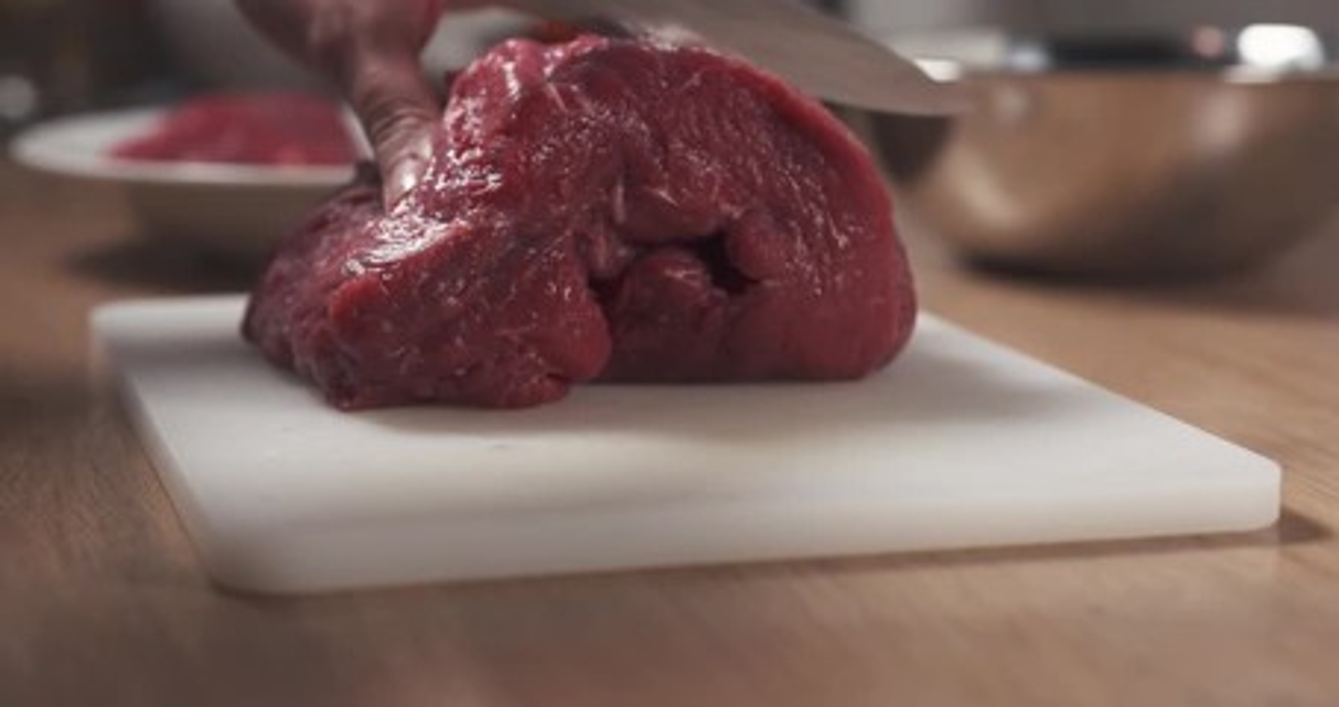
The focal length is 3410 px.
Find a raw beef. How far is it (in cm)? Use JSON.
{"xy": [598, 243], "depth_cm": 104.5}
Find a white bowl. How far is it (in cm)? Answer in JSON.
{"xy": [180, 184], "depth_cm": 133.0}
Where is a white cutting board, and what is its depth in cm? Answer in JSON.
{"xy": [651, 466], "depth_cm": 97.0}
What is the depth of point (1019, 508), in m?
0.94
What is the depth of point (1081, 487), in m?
0.95
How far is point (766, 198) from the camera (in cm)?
106.7
